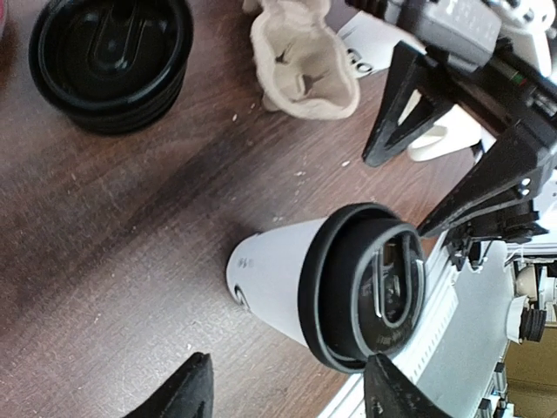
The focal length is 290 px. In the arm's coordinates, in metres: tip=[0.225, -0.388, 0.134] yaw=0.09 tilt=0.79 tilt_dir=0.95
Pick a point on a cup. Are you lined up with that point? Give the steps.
Cup: at (337, 280)
Spot straight below the gripper: (193, 312)
Error right in the image ≈ 0.025 m
Error up in the image ≈ 0.030 m
Image right, in the arm's axes = (cos(yaw), sin(yaw)) = (cos(0.09), sin(0.09)) = (0.996, 0.090)
Image up, in the arm's axes = (-sin(yaw), cos(yaw)) = (-0.090, 0.996)
Move = error right × image right + error up × image up = 0.025 × (0.996, 0.090) + 0.030 × (-0.090, 0.996) = (0.022, 0.032) m
New position = tip + move = (0.225, -0.388) + (0.022, 0.032) = (0.247, -0.356) m
Distance to move = √(0.022² + 0.032²) = 0.039 m
Lined up (within 0.02 m)? 0.039 ≥ 0.02, so no
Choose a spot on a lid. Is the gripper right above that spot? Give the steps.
Lid: at (109, 58)
Spot straight below the gripper: (193, 312)
Error right in the image ≈ -0.078 m
Error up in the image ≈ 0.142 m
Image right, in the arm's axes = (cos(yaw), sin(yaw)) = (cos(0.09), sin(0.09)) = (0.996, 0.090)
Image up, in the arm's axes = (-sin(yaw), cos(yaw)) = (-0.090, 0.996)
Move = error right × image right + error up × image up = -0.078 × (0.996, 0.090) + 0.142 × (-0.090, 0.996) = (-0.090, 0.134) m
New position = tip + move = (0.225, -0.388) + (-0.090, 0.134) = (0.135, -0.254) m
Distance to move = √((-0.090)² + 0.134²) = 0.161 m
Lined up (within 0.02 m)? 0.161 ≥ 0.02, so no
